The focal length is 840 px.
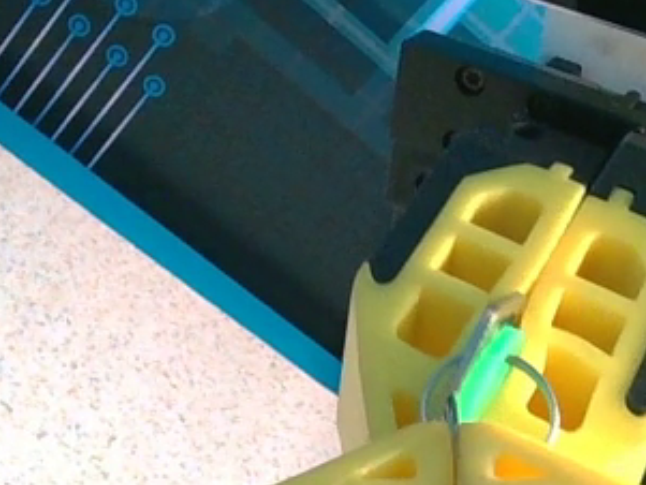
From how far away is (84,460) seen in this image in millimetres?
517

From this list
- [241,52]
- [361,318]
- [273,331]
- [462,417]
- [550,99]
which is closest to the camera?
[462,417]

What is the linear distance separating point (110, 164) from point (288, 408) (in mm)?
255

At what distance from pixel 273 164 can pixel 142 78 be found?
0.125m

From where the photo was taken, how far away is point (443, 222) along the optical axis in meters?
0.138

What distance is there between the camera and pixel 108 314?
2.011ft

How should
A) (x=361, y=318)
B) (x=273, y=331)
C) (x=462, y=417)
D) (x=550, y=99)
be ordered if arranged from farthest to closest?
(x=273, y=331) > (x=550, y=99) > (x=361, y=318) > (x=462, y=417)

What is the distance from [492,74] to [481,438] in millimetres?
94

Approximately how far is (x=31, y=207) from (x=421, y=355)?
22.23 inches

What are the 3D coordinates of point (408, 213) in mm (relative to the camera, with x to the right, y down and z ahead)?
(15, -5, 140)

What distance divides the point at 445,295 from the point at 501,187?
0.91 inches

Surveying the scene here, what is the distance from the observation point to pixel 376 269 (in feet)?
0.442

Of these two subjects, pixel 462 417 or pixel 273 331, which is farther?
pixel 273 331

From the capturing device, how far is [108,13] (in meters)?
0.675

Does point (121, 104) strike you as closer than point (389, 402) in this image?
No

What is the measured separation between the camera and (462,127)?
0.171m

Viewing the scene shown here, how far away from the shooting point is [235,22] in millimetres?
661

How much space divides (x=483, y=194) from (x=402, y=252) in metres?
0.018

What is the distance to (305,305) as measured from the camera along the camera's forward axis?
0.764m

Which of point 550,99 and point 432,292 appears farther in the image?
point 550,99

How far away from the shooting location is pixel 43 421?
519 mm

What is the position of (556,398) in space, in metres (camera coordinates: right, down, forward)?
(0.035, 0.023, 0.123)

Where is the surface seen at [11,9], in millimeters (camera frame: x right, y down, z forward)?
(-244, -186, 686)
